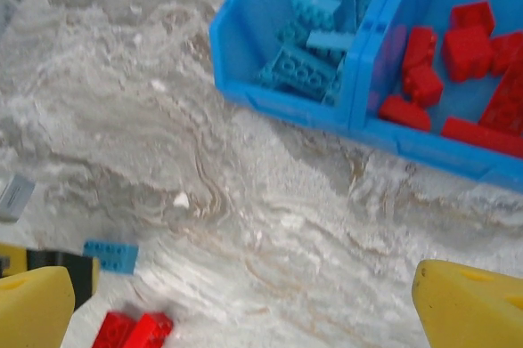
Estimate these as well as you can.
You point straight at the light blue lego at column 318, row 10 after moving 93 mm to the right and 45 mm up.
To bring the tool in line with the light blue plastic brick at column 118, row 258, nudge it left.
Projected onto the approach axis, the distance from the fingertips to the light blue lego at column 318, row 10 comes to 364 mm.
